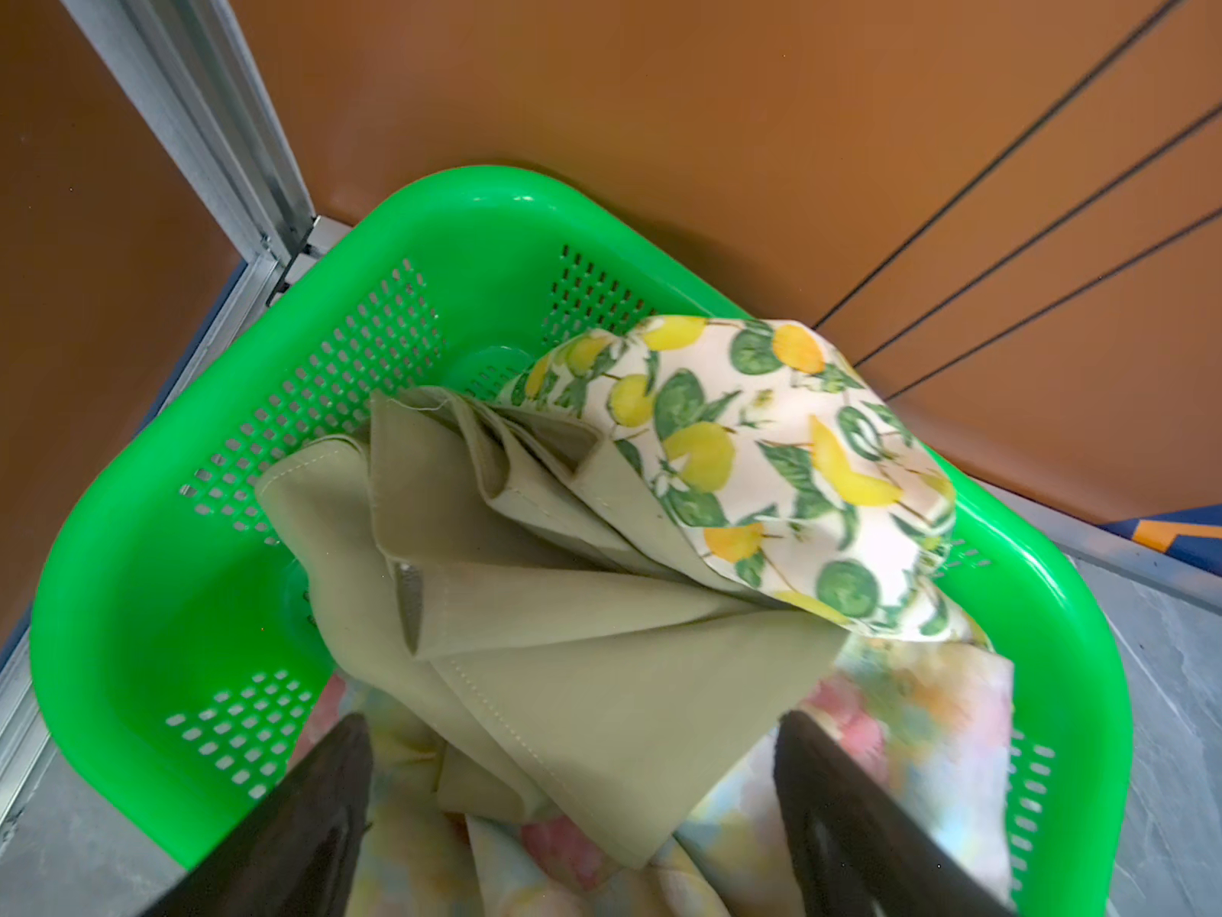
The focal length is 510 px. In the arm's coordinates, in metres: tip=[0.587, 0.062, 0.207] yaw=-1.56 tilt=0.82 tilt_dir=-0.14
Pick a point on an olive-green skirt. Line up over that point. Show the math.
Olive-green skirt: at (577, 635)
Going straight down, the gripper lands at: (530, 697)
Gap right in the picture ≈ 0.014 m
Gap up in the picture ≈ 0.019 m
Picture right, in the arm's axes = (cos(yaw), sin(yaw)) = (cos(-1.56), sin(-1.56)) = (0.011, -1.000)
Picture up, in the arm's axes = (-sin(yaw), cos(yaw)) = (1.000, 0.011)
Move = gap right × picture right + gap up × picture up = 0.014 × (0.011, -1.000) + 0.019 × (1.000, 0.011) = (0.019, -0.014) m
Goal = tip + move = (0.587, 0.062) + (0.019, -0.014) = (0.606, 0.048) m
Length of the move = √(0.019² + (-0.014)²) = 0.024 m
Already lined up (within 0.02 m)? 0.024 ≥ 0.02, so no
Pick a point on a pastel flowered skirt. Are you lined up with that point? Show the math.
Pastel flowered skirt: at (894, 715)
Going straight down, the gripper lands at: (530, 697)
Gap right in the picture ≈ 0.126 m
Gap up in the picture ≈ -0.006 m
Picture right, in the arm's axes = (cos(yaw), sin(yaw)) = (cos(-1.56), sin(-1.56)) = (0.011, -1.000)
Picture up, in the arm's axes = (-sin(yaw), cos(yaw)) = (1.000, 0.011)
Move = gap right × picture right + gap up × picture up = 0.126 × (0.011, -1.000) + (-0.006) × (1.000, 0.011) = (-0.005, -0.126) m
Goal = tip + move = (0.587, 0.062) + (-0.005, -0.126) = (0.582, -0.064) m
Length of the move = √((-0.005)² + (-0.126)²) = 0.126 m
Lined up (within 0.02 m)? 0.126 ≥ 0.02, so no
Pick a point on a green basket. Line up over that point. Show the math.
Green basket: at (124, 556)
Going straight down, the gripper lands at: (530, 697)
Gap right in the picture ≈ -0.141 m
Gap up in the picture ≈ 0.044 m
Picture right, in the arm's axes = (cos(yaw), sin(yaw)) = (cos(-1.56), sin(-1.56)) = (0.011, -1.000)
Picture up, in the arm's axes = (-sin(yaw), cos(yaw)) = (1.000, 0.011)
Move = gap right × picture right + gap up × picture up = -0.141 × (0.011, -1.000) + 0.044 × (1.000, 0.011) = (0.042, 0.141) m
Goal = tip + move = (0.587, 0.062) + (0.042, 0.141) = (0.629, 0.203) m
Length of the move = √(0.042² + 0.141²) = 0.147 m
Already lined up (within 0.02 m)? 0.147 ≥ 0.02, so no
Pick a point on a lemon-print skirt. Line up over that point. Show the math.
Lemon-print skirt: at (776, 461)
Going straight down, the gripper lands at: (530, 697)
Gap right in the picture ≈ 0.067 m
Gap up in the picture ≈ 0.064 m
Picture right, in the arm's axes = (cos(yaw), sin(yaw)) = (cos(-1.56), sin(-1.56)) = (0.011, -1.000)
Picture up, in the arm's axes = (-sin(yaw), cos(yaw)) = (1.000, 0.011)
Move = gap right × picture right + gap up × picture up = 0.067 × (0.011, -1.000) + 0.064 × (1.000, 0.011) = (0.065, -0.066) m
Goal = tip + move = (0.587, 0.062) + (0.065, -0.066) = (0.652, -0.004) m
Length of the move = √(0.065² + (-0.066)²) = 0.093 m
Already lined up (within 0.02 m)? 0.093 ≥ 0.02, so no
